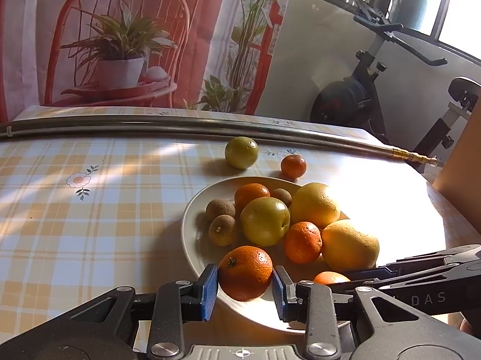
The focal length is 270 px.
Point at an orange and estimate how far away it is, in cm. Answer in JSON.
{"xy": [245, 269], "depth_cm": 14.3}
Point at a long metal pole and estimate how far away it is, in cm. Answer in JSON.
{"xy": [122, 124], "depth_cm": 37.0}
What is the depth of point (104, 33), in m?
0.476
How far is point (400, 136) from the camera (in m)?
1.212
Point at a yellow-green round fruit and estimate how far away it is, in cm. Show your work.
Position in the image: (241, 152)
Edges: (224, 153), (258, 153)
Apparent size = 258 - 224 = 34 px
Actual size ≈ 4.5 cm
Depth = focal length · actual size / apparent size = 270 · 4.5 / 34 = 35.7 cm
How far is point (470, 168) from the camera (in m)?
0.474
